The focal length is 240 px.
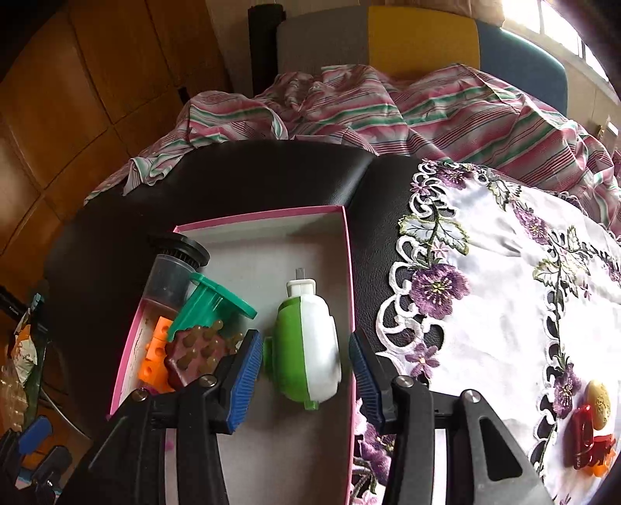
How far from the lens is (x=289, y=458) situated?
0.403 ft

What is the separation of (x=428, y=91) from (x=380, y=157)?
13.12 inches

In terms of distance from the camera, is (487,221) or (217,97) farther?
(217,97)

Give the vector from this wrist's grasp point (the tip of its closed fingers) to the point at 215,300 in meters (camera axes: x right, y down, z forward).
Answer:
(-0.069, -0.015, 0.040)

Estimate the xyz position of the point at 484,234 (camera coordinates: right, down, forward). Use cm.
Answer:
(19.6, -4.1, 20.5)

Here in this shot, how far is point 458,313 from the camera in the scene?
16.6cm

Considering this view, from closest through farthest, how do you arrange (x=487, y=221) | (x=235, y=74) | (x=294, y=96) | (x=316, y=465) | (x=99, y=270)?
(x=316, y=465) < (x=487, y=221) < (x=99, y=270) < (x=294, y=96) < (x=235, y=74)

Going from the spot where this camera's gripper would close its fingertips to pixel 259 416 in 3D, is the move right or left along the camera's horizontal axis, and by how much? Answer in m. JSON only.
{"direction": "left", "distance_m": 0.034}

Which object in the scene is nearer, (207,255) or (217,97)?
(207,255)

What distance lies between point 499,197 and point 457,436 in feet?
1.03

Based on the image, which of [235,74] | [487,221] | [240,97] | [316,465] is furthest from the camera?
[235,74]

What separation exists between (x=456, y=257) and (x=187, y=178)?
0.45m

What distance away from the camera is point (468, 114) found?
346 millimetres

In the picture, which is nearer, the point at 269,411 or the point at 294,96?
the point at 269,411

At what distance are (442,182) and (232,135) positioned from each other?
0.46 meters

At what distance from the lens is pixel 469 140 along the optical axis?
14.15 inches

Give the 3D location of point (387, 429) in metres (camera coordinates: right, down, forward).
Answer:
(0.027, 0.052, 0.063)

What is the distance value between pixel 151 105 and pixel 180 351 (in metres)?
1.15

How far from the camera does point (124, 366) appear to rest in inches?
6.02

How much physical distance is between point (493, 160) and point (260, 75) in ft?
3.21

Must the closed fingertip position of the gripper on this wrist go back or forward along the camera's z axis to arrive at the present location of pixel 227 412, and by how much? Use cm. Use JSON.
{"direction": "back", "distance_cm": 6.4}

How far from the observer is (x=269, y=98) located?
2.207 ft

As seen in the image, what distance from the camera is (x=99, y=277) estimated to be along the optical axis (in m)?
0.28

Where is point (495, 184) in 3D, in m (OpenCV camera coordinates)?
(0.269, -0.122, 0.239)

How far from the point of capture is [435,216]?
22.7cm

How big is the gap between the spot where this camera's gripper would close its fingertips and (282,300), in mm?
71

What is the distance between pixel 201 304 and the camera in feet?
0.54
